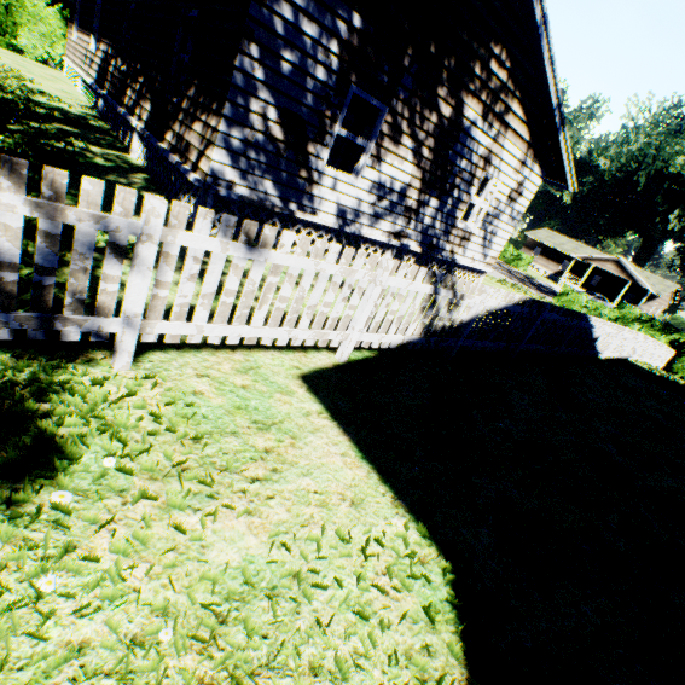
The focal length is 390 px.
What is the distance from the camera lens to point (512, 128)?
396 inches

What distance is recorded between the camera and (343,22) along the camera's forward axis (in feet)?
20.8

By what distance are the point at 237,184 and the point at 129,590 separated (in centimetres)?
645

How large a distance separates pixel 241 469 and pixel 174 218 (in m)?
1.92

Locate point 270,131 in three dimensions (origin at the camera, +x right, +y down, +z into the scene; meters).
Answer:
(-1.25, -3.69, 6.71)

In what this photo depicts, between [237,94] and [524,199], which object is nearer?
[237,94]

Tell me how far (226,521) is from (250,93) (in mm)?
6394

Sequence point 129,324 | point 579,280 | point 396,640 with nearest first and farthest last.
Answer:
point 396,640, point 129,324, point 579,280

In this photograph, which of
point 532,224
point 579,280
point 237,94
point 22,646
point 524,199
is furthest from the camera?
point 532,224

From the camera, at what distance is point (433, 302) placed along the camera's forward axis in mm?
5450

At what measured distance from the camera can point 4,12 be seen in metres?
18.2

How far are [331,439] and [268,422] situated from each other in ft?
1.92

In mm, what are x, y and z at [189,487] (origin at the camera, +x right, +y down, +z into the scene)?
(-1000, 945, 2586)

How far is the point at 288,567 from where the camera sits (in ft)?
7.76

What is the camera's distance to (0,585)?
1794 mm

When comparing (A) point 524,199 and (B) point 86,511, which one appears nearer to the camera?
(B) point 86,511

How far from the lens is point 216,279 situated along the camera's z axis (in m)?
3.39

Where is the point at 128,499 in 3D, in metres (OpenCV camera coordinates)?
(-1.27, 0.93, 2.37)

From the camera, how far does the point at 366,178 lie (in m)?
8.37

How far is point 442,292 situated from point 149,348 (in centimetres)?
371

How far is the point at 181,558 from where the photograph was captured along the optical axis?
7.21 ft

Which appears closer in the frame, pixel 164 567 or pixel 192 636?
pixel 192 636

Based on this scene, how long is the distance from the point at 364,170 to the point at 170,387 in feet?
21.9
